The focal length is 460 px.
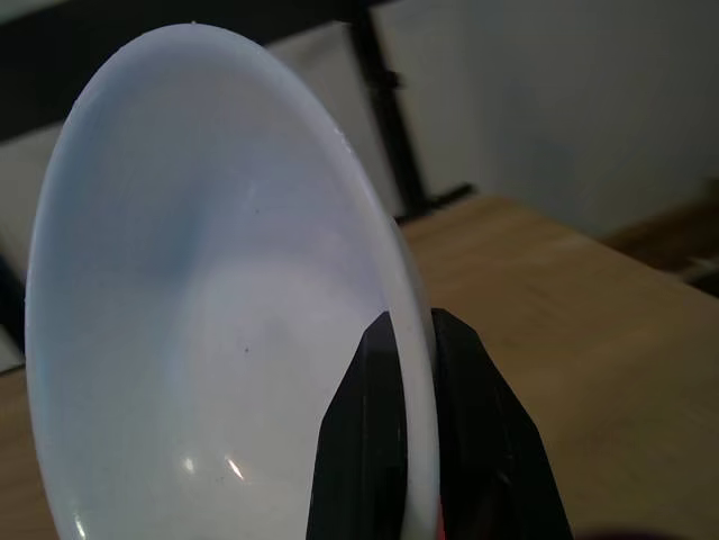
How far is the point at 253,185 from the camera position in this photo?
125 millimetres

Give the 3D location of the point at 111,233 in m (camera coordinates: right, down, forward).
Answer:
(-0.079, -0.010, 0.145)

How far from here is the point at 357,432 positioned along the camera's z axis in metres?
0.064

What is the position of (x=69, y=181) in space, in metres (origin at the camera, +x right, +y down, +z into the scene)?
(-0.085, -0.024, 0.133)

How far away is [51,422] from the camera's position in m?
0.147

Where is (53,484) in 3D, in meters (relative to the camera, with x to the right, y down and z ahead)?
(-0.096, 0.069, 0.142)

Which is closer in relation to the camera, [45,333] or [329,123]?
[329,123]

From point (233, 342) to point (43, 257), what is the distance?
0.215 ft

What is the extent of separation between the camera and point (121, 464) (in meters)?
0.146

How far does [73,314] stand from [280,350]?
0.073 m

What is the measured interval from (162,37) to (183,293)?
83 mm

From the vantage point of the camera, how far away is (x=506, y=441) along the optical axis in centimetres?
6.4

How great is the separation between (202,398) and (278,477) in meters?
0.036

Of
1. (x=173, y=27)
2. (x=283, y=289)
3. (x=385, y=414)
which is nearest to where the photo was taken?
(x=385, y=414)

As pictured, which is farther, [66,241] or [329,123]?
[66,241]

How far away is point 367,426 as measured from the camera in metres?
0.064

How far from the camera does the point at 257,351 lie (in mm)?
139

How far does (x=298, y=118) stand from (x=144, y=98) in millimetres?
60

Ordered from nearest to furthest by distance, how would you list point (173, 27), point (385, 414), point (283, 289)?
point (385, 414) < point (173, 27) < point (283, 289)

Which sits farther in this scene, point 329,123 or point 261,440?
point 261,440

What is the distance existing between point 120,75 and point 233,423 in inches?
4.04

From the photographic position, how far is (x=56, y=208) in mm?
137

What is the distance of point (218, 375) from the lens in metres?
0.146
